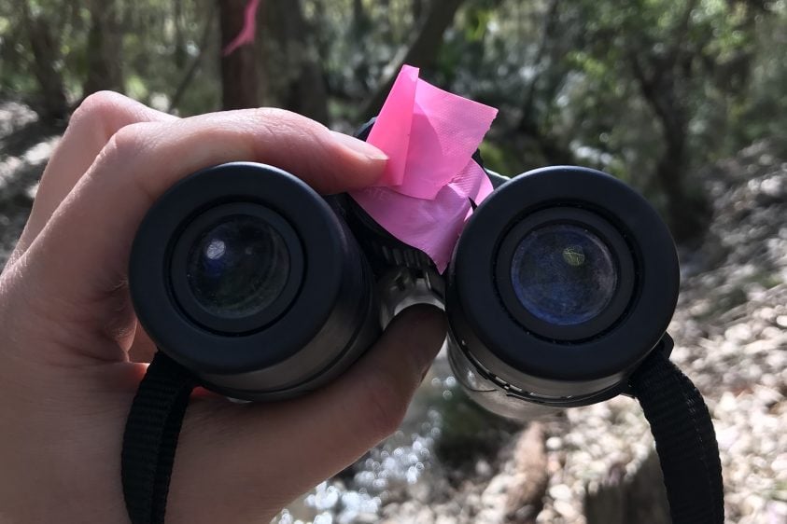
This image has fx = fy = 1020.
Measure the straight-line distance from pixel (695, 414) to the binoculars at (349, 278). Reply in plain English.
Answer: Approximately 2.8 inches.
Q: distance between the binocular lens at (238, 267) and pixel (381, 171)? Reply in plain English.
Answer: approx 1.6 inches
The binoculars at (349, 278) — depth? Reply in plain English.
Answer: 7.7 inches from the camera.
